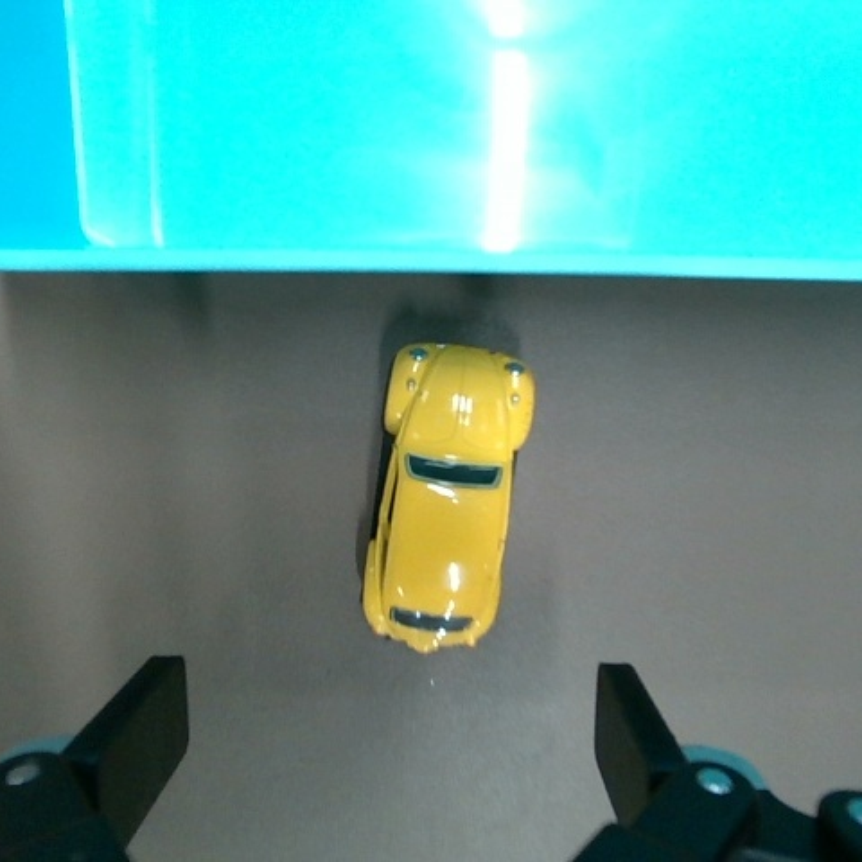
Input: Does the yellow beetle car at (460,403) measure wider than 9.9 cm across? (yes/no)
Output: no
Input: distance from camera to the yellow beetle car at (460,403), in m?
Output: 0.216 m
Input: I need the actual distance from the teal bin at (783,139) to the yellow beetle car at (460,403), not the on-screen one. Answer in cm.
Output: 14.2 cm
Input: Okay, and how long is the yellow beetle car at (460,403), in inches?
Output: 4.0 in
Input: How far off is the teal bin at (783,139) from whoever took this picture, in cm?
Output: 23.1 cm
